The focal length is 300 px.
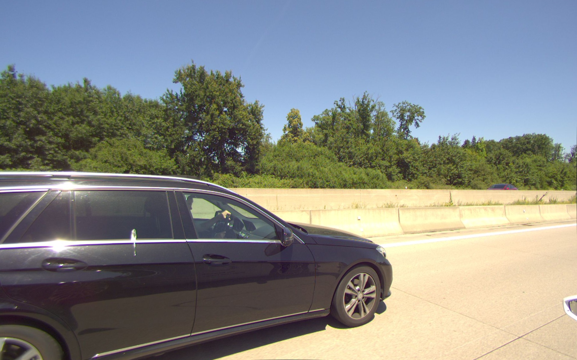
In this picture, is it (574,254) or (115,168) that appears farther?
(115,168)

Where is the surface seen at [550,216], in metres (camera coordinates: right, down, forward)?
(13.51, 1.74, 15.40)

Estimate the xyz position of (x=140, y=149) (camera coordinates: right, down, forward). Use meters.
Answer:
(-16.58, -3.52, 32.75)

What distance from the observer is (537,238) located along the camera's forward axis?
28.0 feet

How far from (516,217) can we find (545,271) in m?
10.4

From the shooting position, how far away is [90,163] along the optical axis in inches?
1216

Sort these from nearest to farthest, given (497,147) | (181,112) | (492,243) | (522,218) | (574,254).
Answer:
(574,254) < (492,243) < (522,218) < (181,112) < (497,147)

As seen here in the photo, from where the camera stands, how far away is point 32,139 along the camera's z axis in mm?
39420

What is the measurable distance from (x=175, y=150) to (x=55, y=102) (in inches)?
711

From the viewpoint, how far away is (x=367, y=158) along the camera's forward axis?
156 feet

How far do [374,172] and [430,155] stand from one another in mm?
18492

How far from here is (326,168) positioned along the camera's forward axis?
38.3 metres

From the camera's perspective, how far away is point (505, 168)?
62.3m

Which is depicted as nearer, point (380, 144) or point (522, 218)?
point (522, 218)

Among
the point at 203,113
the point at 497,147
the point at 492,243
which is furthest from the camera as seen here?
the point at 497,147

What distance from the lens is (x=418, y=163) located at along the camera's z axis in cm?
5219

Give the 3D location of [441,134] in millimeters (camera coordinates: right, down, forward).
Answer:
(28956, -8889, 57046)

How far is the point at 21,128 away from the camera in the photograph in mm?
37187

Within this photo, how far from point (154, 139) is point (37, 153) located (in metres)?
14.2

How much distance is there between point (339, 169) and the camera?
128 feet

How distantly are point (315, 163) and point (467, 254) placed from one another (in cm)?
3477

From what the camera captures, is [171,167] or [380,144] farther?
[380,144]

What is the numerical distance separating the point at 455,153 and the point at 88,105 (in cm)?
6120
